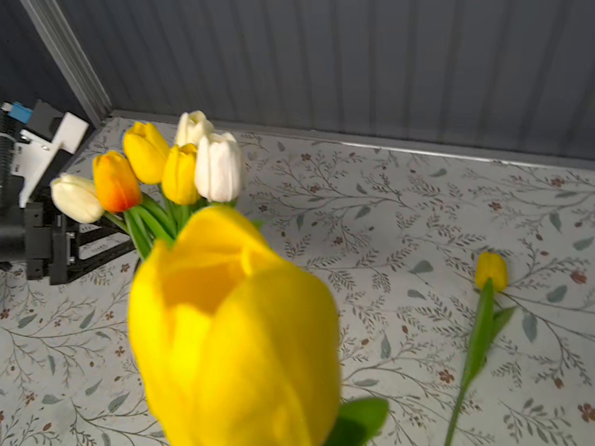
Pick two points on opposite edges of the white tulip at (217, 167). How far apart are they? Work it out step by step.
True size ≈ 3.3 cm
Edges: (196, 167), (244, 167)
Apparent size = 244 − 196 = 48 px
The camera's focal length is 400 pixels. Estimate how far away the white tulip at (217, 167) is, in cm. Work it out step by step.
Distance = focal length × true size / apparent size = 400 × 3.3 / 48 = 27.5 cm
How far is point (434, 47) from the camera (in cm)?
56.0
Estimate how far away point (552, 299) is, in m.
0.460
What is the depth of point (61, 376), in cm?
56.3
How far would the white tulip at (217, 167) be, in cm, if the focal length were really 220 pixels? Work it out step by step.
Distance = focal length × true size / apparent size = 220 × 3.3 / 48 = 15.1 cm
